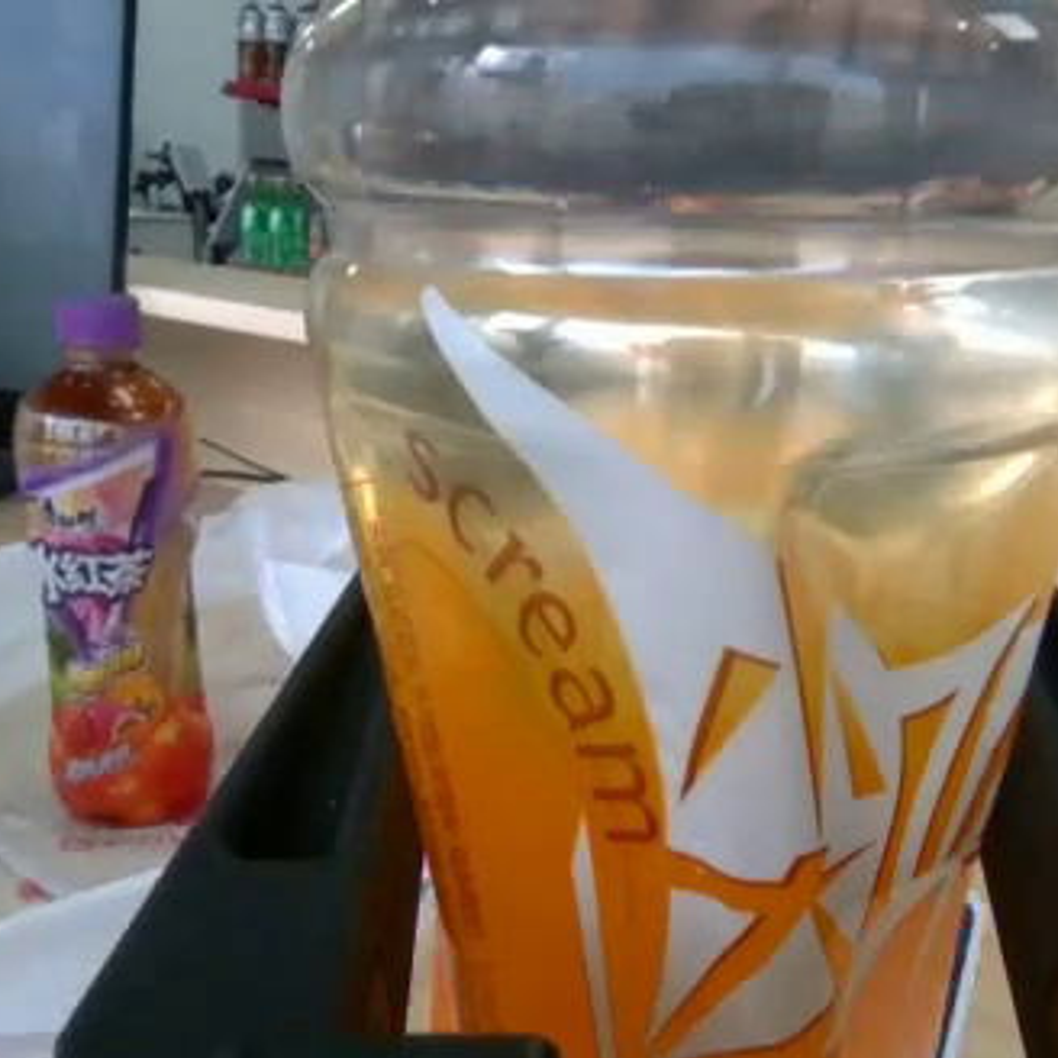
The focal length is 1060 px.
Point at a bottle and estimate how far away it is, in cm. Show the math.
Position in the image: (117, 566)
Edge pixels: (92, 303), (136, 827)
Apparent span = √((136 - 92)² + (827 - 303)²) = 526 px
Physical span ≈ 21.6 cm
Depth = focal length · physical span / apparent span = 1060 · 21.6 / 526 = 43.5 cm
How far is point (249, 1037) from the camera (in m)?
0.064
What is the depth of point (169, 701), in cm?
44.3
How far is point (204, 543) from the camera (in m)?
0.451
